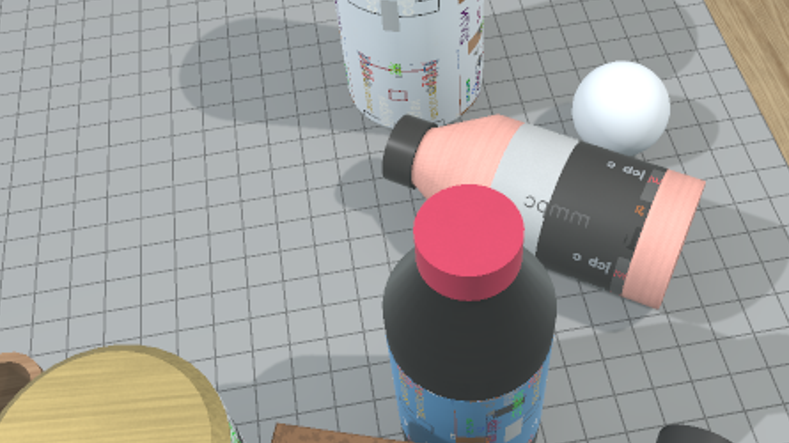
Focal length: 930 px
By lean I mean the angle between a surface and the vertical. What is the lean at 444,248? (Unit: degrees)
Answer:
90
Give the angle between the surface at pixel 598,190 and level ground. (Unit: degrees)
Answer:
14
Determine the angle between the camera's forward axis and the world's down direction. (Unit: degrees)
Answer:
34
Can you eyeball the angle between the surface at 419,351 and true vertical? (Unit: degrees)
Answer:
27
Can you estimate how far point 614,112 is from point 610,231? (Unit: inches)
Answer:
2.7
